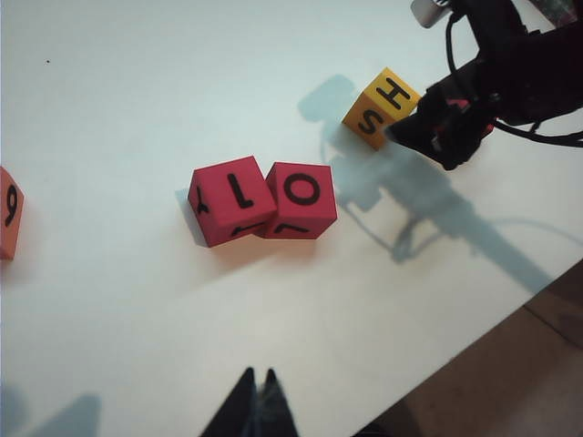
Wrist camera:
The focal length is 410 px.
Measured left/right from the fingertips, the pink block at (230, 195) sits 4.6 cm to the left.
The left/right gap between the gripper fingers and the orange block at (13, 198) measures 19.2 cm to the left.
In camera coordinates, the pink block at (230, 195) has a depth of 31.5 cm.
Along the gripper's pointing direction, the orange block at (13, 198) lies ahead of the fingertips by 19.4 cm.
